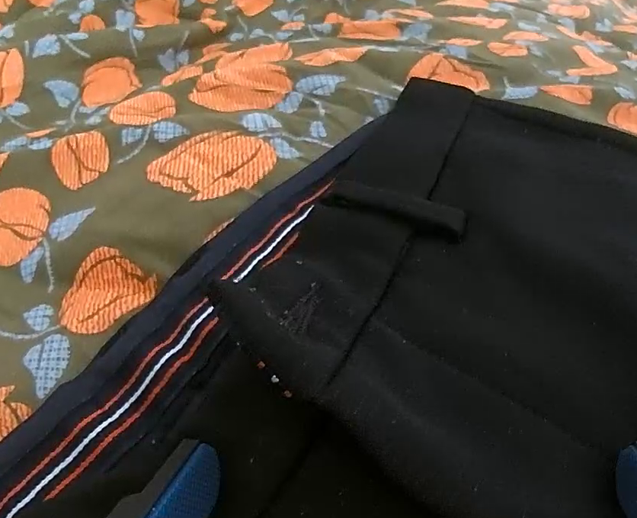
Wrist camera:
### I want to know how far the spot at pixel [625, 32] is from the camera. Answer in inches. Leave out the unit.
14.2

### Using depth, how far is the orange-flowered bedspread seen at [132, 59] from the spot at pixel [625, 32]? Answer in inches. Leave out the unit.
17.4

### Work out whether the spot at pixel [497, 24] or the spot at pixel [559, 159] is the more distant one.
spot at pixel [497, 24]

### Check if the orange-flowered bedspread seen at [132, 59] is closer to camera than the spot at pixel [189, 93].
Nope

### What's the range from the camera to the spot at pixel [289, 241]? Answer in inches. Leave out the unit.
6.0

